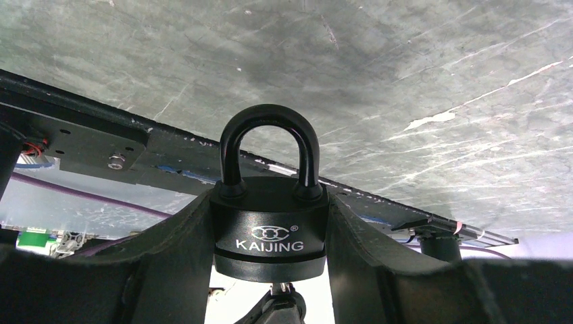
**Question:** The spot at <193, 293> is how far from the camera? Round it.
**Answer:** approx. 10 centimetres

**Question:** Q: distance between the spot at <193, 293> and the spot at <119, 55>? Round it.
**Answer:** approx. 12 centimetres

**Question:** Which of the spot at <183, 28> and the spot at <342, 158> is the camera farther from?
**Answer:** the spot at <342, 158>

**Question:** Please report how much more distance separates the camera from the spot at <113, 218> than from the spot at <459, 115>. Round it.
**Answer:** approx. 26 centimetres

